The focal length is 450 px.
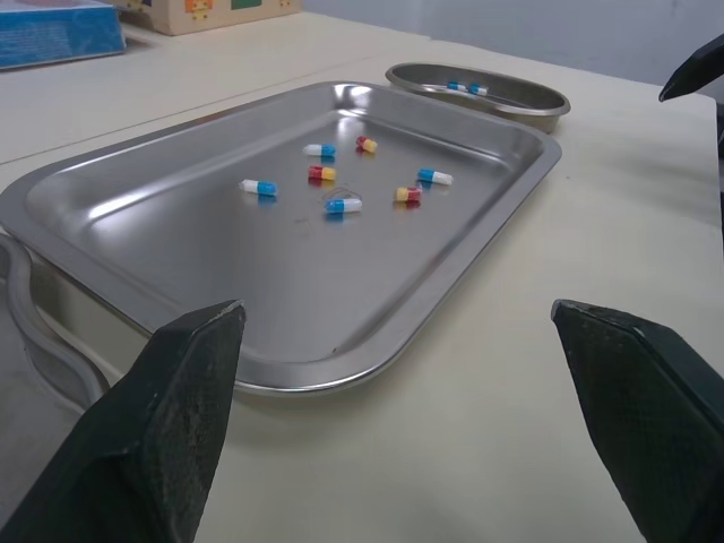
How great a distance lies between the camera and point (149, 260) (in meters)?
0.203

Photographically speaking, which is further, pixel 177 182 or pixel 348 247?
pixel 177 182

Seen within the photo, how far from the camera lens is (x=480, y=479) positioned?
0.128m

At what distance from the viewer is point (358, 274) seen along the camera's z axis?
21.1 centimetres

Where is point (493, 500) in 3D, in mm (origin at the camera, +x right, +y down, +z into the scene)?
(36, 62, 122)

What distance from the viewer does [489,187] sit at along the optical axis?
30.1 cm

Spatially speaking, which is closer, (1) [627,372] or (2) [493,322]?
(1) [627,372]

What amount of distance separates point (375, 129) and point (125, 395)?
34.7 centimetres

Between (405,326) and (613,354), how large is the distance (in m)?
0.078

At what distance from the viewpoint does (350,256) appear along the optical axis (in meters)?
0.223

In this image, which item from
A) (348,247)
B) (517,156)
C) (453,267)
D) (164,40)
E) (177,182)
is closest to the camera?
(453,267)

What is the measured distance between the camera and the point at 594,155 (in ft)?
1.198

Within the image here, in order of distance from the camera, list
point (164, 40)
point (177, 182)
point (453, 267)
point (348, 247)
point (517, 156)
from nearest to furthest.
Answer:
point (453, 267) → point (348, 247) → point (177, 182) → point (517, 156) → point (164, 40)

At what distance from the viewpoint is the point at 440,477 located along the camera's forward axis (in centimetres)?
13.0

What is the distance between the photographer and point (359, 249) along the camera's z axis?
22.8 cm

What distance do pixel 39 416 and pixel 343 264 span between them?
131 millimetres

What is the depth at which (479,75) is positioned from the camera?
1.574 ft

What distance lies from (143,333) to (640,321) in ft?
0.454

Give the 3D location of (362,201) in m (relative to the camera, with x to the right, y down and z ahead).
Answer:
(0.000, -0.044, 0.270)

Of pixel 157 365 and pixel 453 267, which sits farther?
pixel 453 267

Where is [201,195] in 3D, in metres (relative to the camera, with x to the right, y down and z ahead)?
(-0.093, -0.046, 0.259)

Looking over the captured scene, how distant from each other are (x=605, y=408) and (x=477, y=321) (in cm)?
10.6
